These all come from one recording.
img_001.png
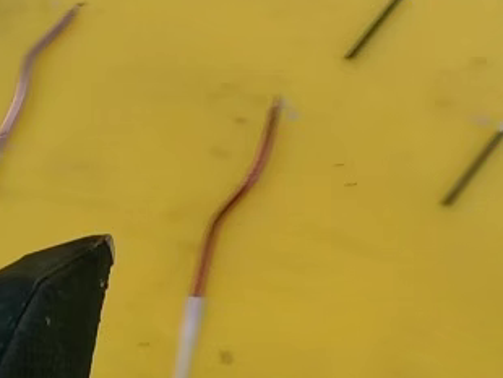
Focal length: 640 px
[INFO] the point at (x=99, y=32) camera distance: 28.0 centimetres
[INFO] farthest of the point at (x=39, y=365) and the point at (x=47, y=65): the point at (x=47, y=65)
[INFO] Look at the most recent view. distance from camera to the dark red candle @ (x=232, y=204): 24.9 centimetres
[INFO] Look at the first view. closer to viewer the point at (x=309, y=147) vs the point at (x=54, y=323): the point at (x=54, y=323)
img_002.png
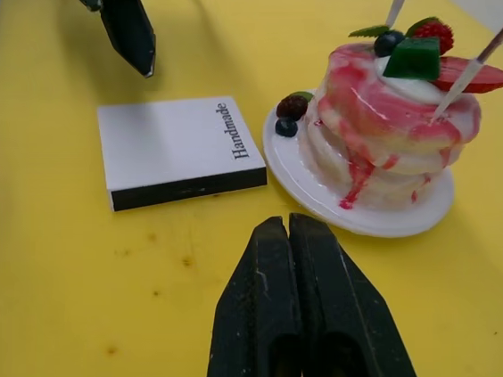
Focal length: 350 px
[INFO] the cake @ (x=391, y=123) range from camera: 15.2 centimetres
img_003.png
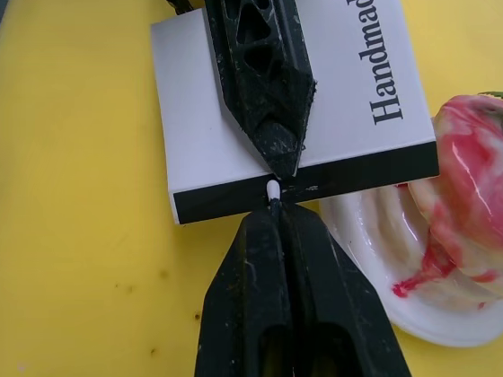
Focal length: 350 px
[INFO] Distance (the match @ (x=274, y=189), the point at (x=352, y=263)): 3.6 centimetres
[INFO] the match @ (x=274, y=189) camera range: 10.3 centimetres
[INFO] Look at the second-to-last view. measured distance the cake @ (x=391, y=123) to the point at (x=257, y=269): 11.2 centimetres
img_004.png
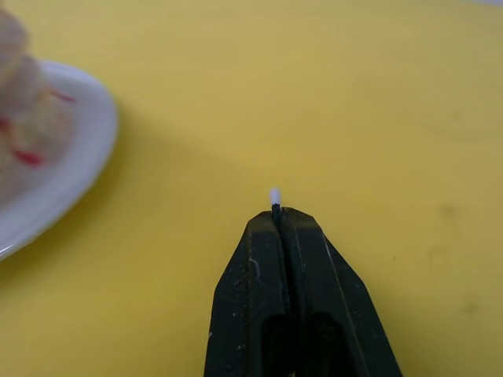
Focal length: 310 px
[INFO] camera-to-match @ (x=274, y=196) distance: 12.0 centimetres
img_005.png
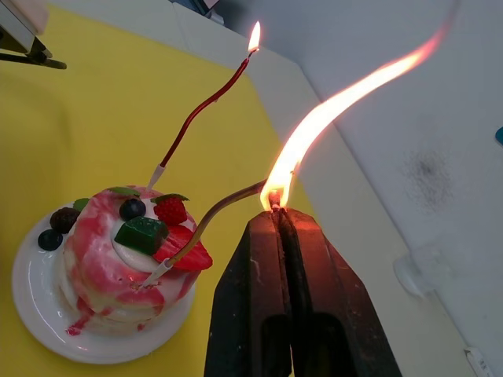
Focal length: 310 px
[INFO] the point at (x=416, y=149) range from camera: 63.1 centimetres
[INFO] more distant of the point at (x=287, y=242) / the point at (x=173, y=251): the point at (x=173, y=251)
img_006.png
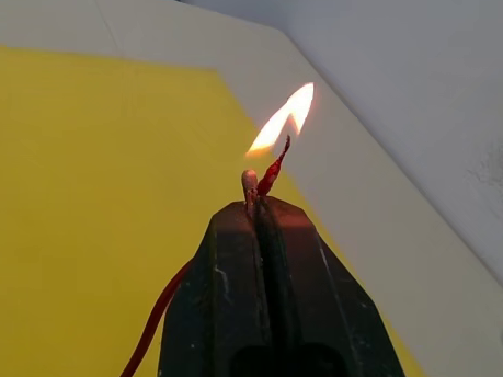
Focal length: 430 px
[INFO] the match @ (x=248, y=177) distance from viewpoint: 11.1 centimetres
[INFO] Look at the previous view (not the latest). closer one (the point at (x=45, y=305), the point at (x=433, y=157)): the point at (x=45, y=305)
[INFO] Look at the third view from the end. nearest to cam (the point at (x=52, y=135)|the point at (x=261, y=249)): the point at (x=261, y=249)
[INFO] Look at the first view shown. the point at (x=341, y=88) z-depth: 28.7 centimetres
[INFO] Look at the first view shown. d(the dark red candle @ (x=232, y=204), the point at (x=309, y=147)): 4.5 centimetres
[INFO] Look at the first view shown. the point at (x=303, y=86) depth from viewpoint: 28.3 centimetres
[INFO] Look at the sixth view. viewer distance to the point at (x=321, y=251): 7.5 centimetres
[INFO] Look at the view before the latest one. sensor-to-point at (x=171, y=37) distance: 51.9 centimetres
